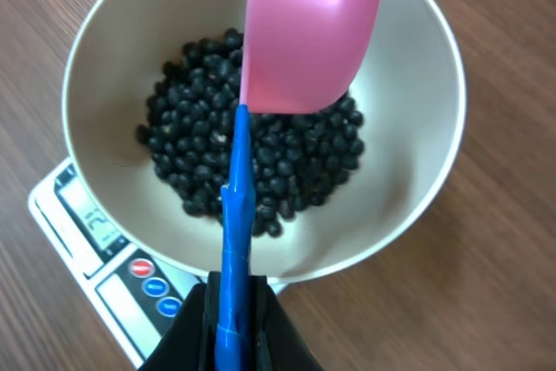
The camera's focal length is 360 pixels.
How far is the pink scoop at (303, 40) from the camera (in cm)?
10.7
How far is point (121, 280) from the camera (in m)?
0.218
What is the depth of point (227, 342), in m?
0.070
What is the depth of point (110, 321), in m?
0.214
